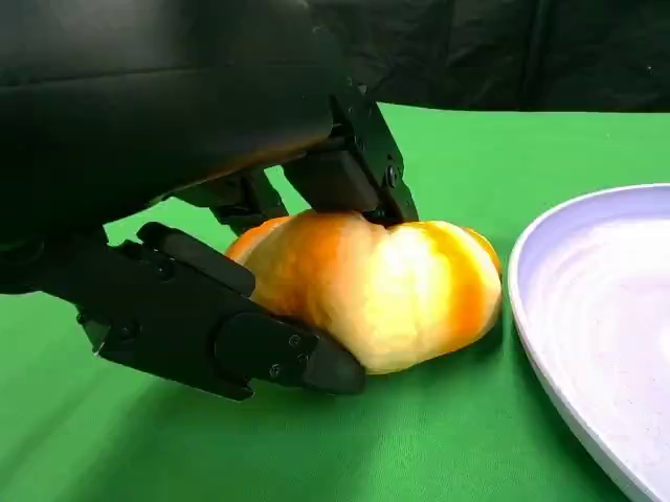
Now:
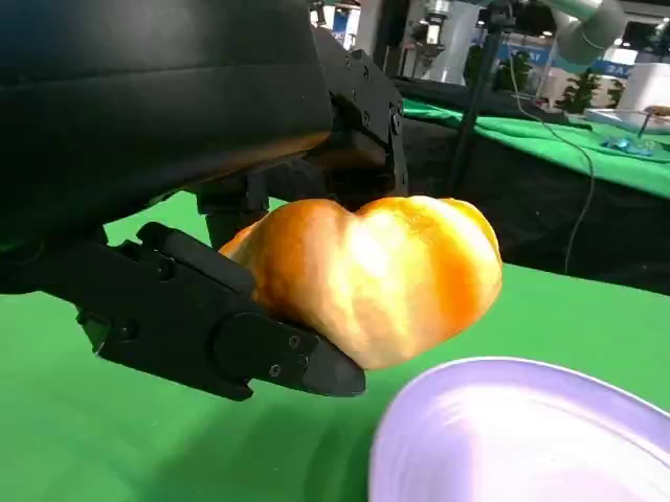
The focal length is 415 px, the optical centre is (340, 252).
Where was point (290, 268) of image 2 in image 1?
moved
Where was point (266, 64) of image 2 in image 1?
on the gripper
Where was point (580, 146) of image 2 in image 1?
out of view
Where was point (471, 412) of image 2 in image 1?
[620, 250]
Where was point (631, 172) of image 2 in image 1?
out of view
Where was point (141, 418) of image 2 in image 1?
hidden
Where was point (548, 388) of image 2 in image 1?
out of view
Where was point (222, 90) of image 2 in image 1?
on the gripper
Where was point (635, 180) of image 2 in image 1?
out of view
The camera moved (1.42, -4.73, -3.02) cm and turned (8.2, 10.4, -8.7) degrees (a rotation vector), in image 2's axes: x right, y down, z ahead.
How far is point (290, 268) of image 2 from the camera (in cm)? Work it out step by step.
Same point in image 1: it moved, so can't triangulate
Depth: about 10.8 cm
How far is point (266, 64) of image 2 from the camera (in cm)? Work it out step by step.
Same point in image 1: it moves with the camera, so can't triangulate
Depth: about 7.5 cm
